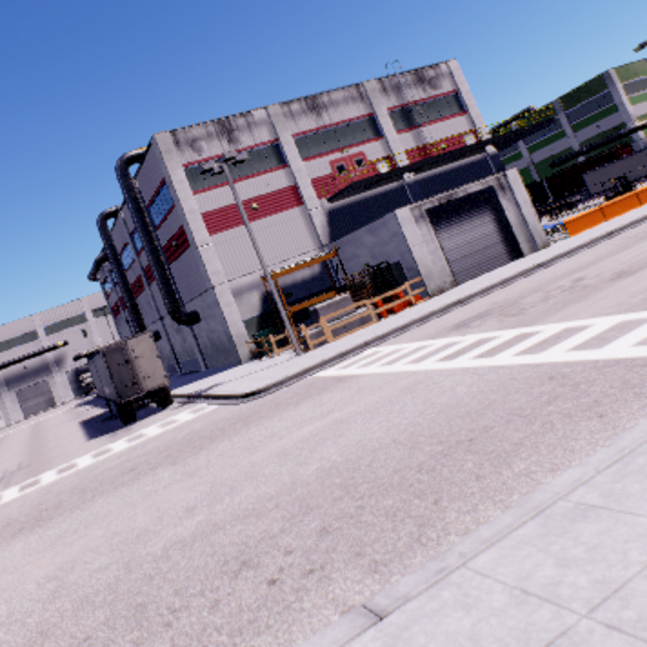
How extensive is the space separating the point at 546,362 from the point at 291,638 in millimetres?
8294

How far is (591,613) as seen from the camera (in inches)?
182

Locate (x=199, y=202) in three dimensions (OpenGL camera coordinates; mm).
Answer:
(-7720, 7467, -34329)

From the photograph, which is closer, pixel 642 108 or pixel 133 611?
pixel 133 611

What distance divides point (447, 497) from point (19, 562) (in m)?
9.01

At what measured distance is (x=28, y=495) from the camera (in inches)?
748

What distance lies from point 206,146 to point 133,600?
31.1m

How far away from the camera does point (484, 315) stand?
2117 centimetres

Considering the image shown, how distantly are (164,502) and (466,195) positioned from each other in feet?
85.3

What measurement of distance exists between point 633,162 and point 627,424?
2633 inches

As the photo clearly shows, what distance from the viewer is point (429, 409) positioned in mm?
12074

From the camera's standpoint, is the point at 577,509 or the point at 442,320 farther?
the point at 442,320

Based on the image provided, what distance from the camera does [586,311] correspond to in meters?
15.8

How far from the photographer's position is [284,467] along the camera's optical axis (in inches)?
459

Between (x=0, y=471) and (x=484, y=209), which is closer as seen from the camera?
(x=0, y=471)

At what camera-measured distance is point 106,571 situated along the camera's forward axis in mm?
9425

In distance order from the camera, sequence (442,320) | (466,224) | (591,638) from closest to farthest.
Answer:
(591,638), (442,320), (466,224)

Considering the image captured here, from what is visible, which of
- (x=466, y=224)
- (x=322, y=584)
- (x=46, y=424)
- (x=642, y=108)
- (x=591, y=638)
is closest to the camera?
(x=591, y=638)

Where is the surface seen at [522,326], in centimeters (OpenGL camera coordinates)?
(519, 5, -1691)

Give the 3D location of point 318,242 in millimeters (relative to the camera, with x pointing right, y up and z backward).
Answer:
(-498, 5374, -37800)

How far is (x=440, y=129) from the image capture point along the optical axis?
43.5 m

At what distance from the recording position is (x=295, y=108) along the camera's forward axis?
38179 mm

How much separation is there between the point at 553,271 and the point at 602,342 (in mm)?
14185
